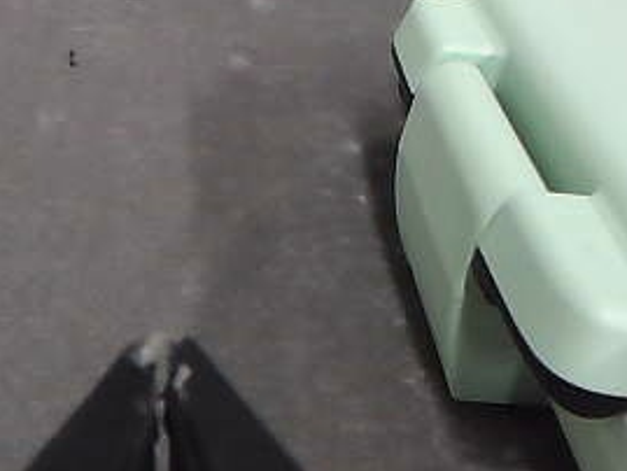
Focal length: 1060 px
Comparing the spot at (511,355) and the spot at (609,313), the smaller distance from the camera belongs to the spot at (609,313).
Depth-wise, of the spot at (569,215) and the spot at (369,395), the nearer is the spot at (569,215).
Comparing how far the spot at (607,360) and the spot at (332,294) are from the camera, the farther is the spot at (332,294).
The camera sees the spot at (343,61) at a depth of 495 millimetres.
